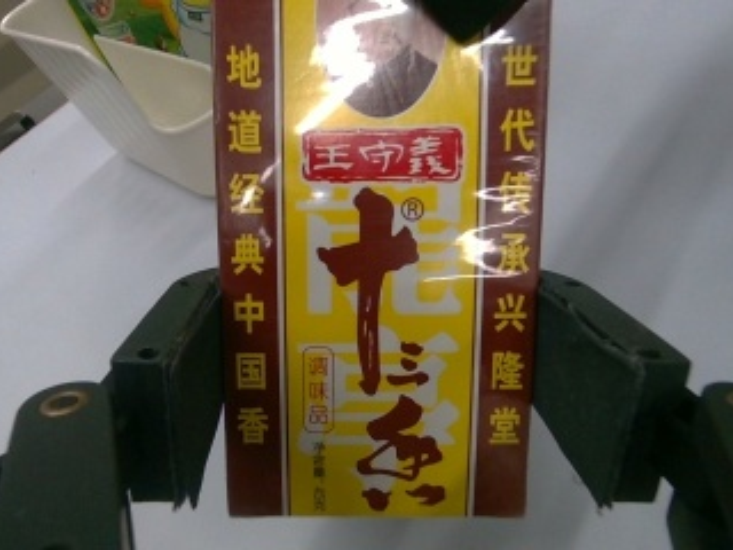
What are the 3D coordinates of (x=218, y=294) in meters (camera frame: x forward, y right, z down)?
(0.085, -0.026, 0.003)

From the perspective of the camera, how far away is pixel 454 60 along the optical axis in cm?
8.7

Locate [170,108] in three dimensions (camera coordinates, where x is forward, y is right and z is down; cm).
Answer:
(27.8, -11.3, -9.6)

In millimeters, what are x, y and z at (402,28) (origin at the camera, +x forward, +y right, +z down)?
(86, 6, -42)

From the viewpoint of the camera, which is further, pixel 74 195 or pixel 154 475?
pixel 74 195

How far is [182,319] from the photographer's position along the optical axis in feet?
0.241

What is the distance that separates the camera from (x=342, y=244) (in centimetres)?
8.5

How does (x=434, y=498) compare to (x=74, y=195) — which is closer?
(x=434, y=498)

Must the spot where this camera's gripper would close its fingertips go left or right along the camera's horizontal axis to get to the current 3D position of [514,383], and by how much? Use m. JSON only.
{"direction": "right", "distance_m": 0.026}

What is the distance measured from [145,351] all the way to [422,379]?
1.79 inches

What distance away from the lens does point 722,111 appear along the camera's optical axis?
0.213 m

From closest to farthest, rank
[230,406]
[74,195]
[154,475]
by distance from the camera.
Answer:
1. [154,475]
2. [230,406]
3. [74,195]

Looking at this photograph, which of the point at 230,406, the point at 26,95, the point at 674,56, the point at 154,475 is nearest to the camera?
the point at 154,475

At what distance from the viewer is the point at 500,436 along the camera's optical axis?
0.295 ft

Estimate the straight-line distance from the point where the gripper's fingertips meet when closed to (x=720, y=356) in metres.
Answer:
0.111

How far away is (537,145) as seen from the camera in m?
0.086

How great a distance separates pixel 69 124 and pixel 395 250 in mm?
376

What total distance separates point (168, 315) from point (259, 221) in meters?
0.022

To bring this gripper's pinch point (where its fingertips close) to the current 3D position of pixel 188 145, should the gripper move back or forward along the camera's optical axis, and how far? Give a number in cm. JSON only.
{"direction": "forward", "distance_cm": 10.3}

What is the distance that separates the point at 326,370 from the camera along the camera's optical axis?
8.5cm

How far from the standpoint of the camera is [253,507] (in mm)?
87

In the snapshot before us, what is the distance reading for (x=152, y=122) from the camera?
0.212 meters

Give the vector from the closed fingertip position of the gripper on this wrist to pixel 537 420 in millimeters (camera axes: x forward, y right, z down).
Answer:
(33, 49, 34)

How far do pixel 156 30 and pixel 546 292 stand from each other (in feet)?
0.819

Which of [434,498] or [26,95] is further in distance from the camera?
[26,95]

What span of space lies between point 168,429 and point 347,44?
68 millimetres
